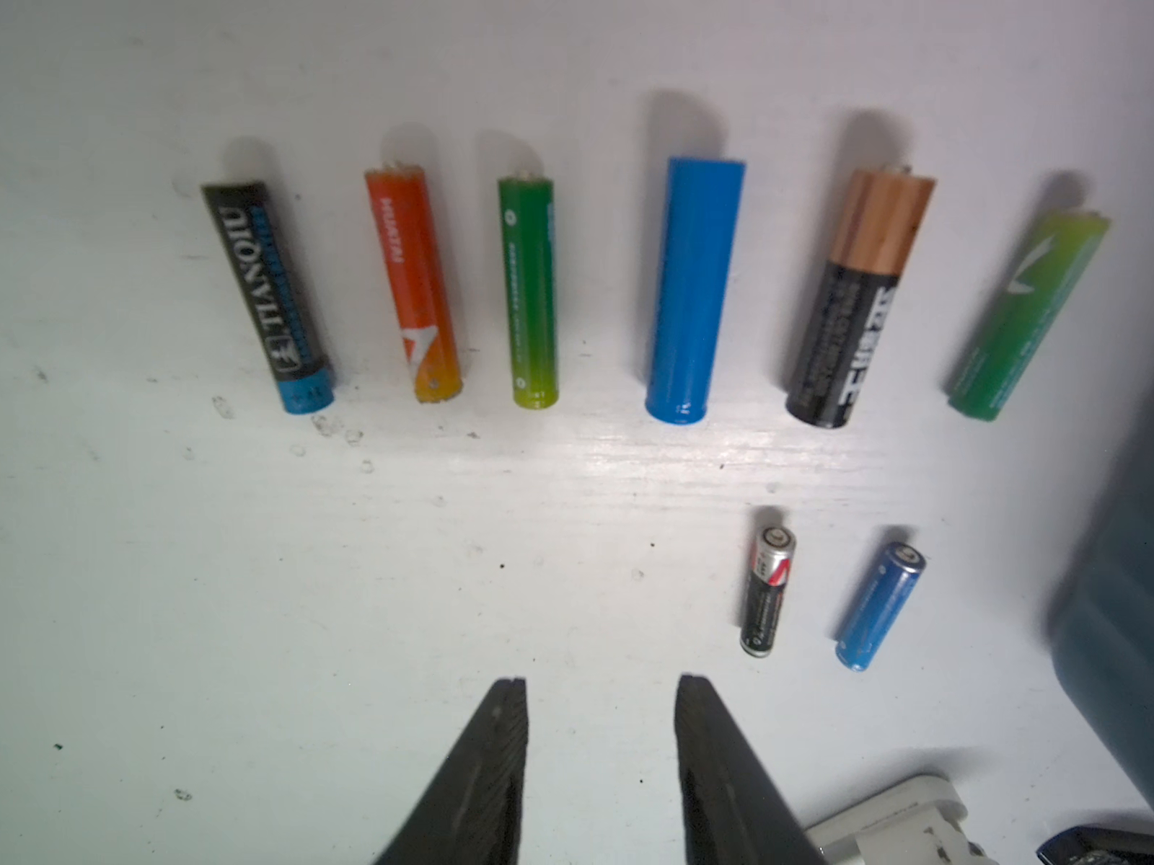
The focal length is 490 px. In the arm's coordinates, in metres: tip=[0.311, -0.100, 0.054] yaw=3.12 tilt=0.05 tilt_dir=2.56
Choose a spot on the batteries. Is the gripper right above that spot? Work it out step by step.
Batteries: pixel (697, 290)
Spot straight below the gripper: (600, 535)
Offset right in the image: about 0.020 m
Offset up in the image: about 0.067 m
Image right, in the arm's axes = (cos(yaw), sin(yaw)) = (cos(3.12), sin(3.12)) = (-1.000, 0.022)
Image up, in the arm's axes = (-sin(yaw), cos(yaw)) = (-0.022, -1.000)
Move = offset right * image right + offset up * image up = 0.020 * (-1.000, 0.022) + 0.067 * (-0.022, -1.000) = (-0.021, -0.067) m
Target = tip + move = (0.311, -0.100) + (-0.021, -0.067) = (0.290, -0.167) m
Length of the move = sqrt((-0.021)^2 + (-0.067)^2) = 0.070 m
Lined up (within 0.02 m)? 0.070 >= 0.02, so no
